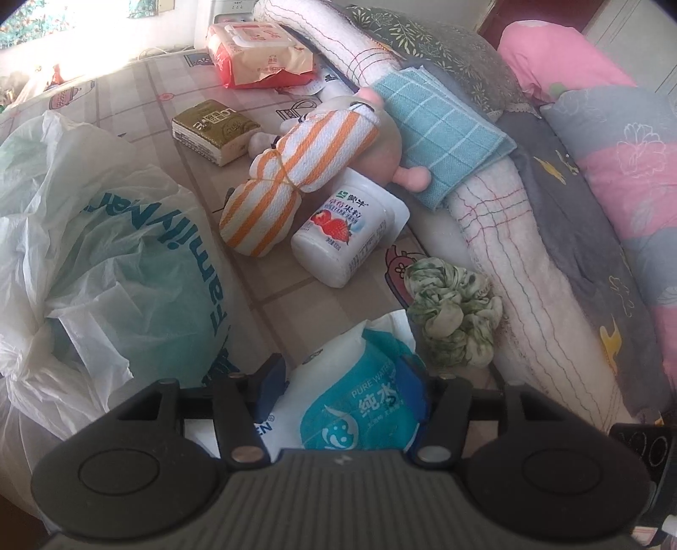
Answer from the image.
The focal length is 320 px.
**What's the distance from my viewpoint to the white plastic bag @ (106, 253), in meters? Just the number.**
0.111

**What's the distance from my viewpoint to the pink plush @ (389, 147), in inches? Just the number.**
9.5

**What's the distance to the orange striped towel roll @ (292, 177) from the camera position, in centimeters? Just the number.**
19.3

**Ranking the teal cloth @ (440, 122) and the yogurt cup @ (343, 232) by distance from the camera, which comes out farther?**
teal cloth

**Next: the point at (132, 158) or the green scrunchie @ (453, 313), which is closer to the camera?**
point at (132, 158)

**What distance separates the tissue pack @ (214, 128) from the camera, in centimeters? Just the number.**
23.9

